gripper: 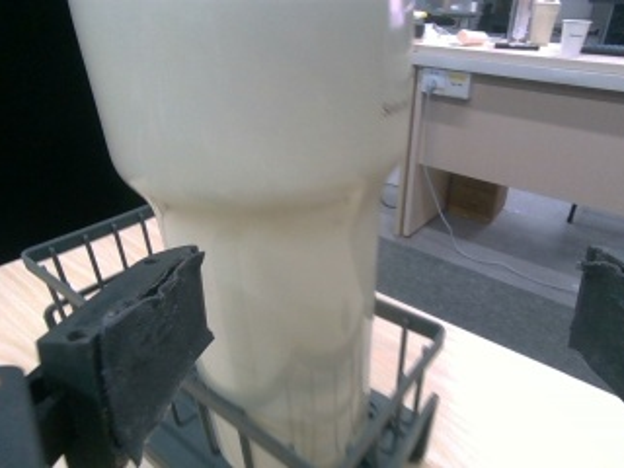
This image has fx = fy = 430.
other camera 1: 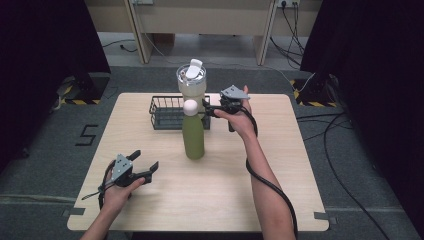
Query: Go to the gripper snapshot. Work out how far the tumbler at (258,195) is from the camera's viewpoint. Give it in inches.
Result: 4.4
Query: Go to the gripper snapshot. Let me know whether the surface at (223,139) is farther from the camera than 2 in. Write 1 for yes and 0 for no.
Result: 1
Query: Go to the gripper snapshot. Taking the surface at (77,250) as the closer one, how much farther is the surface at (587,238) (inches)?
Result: 50.2
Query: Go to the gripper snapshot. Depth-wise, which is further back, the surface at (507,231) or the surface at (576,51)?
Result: surface at (507,231)
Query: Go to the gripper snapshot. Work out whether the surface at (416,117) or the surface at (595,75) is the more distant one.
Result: surface at (416,117)
